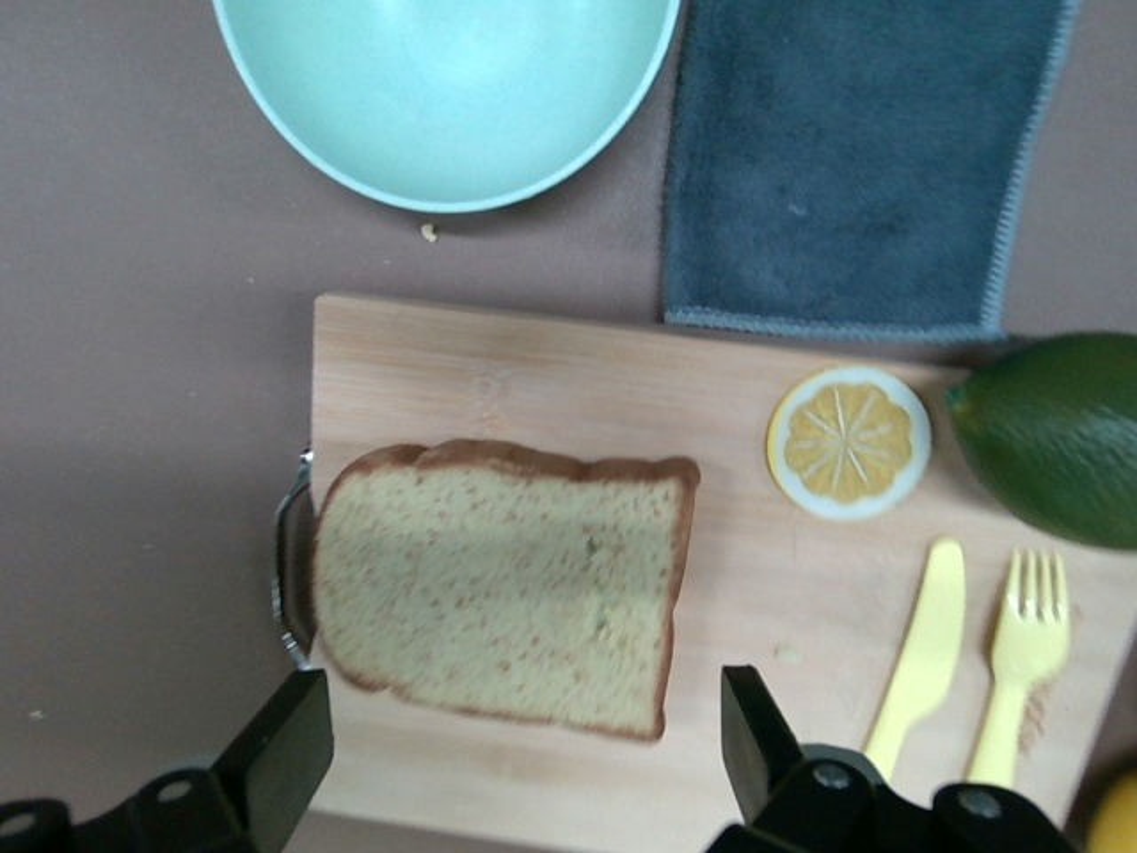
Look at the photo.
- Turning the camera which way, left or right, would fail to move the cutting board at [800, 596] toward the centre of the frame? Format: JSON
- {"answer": "left"}
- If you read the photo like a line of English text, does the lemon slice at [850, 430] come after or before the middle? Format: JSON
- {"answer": "after"}
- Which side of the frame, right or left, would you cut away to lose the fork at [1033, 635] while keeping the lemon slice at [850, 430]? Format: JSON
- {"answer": "right"}
